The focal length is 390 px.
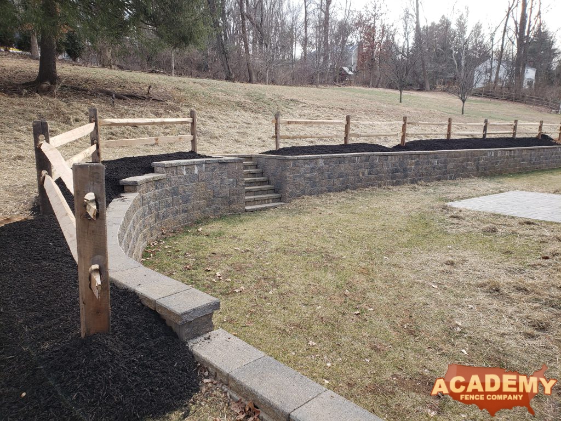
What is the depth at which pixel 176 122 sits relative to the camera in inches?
278

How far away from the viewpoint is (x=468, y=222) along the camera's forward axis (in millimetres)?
6496

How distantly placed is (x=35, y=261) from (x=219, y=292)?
1598 millimetres

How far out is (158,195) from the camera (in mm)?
5754

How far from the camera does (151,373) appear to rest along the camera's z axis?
208 cm

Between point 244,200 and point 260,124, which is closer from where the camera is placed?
point 244,200

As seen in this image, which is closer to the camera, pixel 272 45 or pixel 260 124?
pixel 260 124

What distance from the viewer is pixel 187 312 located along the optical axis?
235 centimetres

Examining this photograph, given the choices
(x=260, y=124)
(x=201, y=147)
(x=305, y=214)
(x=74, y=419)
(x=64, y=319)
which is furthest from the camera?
(x=260, y=124)

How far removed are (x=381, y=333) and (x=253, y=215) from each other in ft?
13.9

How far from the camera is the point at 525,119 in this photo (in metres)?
26.7

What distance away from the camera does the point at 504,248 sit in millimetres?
5180

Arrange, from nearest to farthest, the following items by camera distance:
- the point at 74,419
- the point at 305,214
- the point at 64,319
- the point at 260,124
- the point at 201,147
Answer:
the point at 74,419, the point at 64,319, the point at 305,214, the point at 201,147, the point at 260,124

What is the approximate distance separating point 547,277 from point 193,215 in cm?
494

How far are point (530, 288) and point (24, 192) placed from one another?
699cm

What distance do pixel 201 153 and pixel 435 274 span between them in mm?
6818

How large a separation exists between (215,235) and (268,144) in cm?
704

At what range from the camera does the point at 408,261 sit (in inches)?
187

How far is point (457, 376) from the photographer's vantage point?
2664 mm

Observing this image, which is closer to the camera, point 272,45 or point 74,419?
point 74,419

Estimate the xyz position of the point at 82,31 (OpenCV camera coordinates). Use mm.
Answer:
(-5118, -4622, 9961)

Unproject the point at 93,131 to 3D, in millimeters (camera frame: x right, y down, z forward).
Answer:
(-2648, -1116, 5473)

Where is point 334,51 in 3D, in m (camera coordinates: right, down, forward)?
(5.05, -14.84, 36.06)
